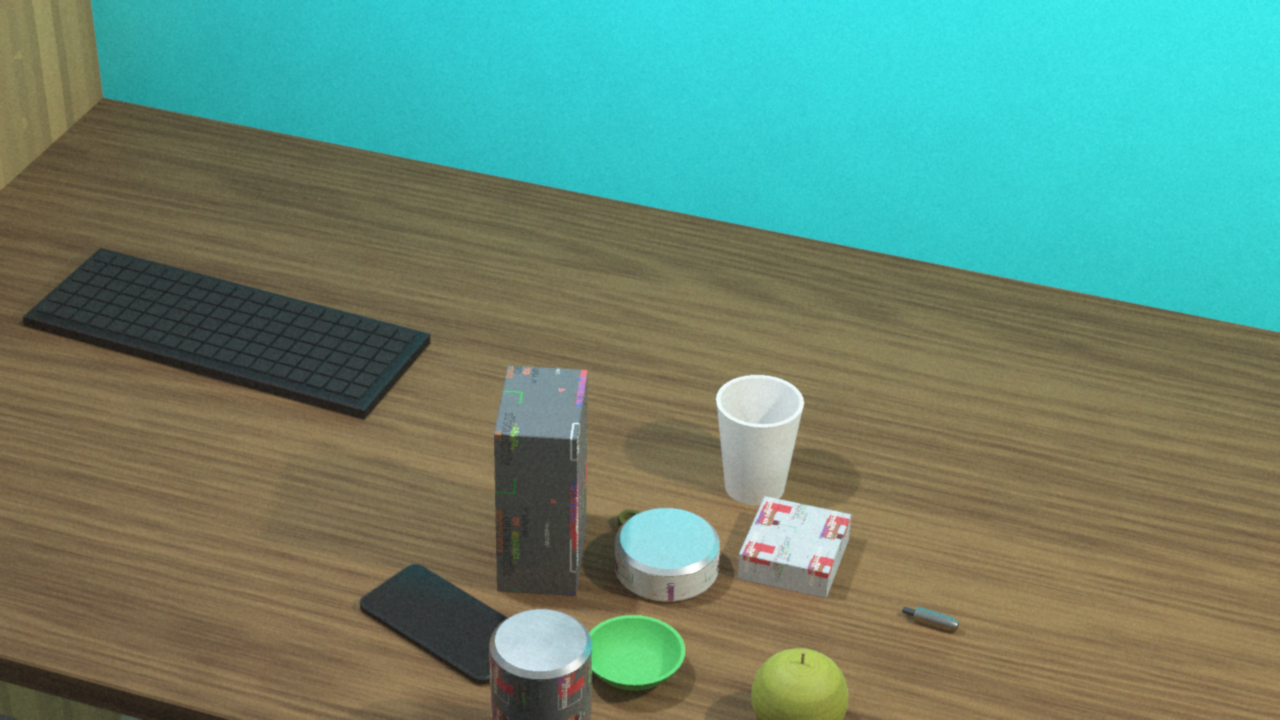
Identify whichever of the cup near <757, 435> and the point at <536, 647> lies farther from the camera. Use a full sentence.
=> Seen from the camera, of the cup near <757, 435> and the point at <536, 647> the further one is the cup near <757, 435>.
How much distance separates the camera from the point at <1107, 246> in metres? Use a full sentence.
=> The distance from the camera to the point at <1107, 246> is 2.25 m.
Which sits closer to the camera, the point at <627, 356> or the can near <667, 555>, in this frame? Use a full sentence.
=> Of the point at <627, 356> and the can near <667, 555>, the one in front from the camera's view is the can near <667, 555>.
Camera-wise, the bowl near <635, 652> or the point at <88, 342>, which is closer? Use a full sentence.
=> Measured from the camera, the closer of the bowl near <635, 652> and the point at <88, 342> is the bowl near <635, 652>.
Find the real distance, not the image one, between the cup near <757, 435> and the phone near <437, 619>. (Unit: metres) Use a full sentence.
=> The straight-line distance between the cup near <757, 435> and the phone near <437, 619> is 0.31 m.
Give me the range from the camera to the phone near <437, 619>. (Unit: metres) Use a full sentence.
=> The phone near <437, 619> lies at roughly 1.87 m from the camera.
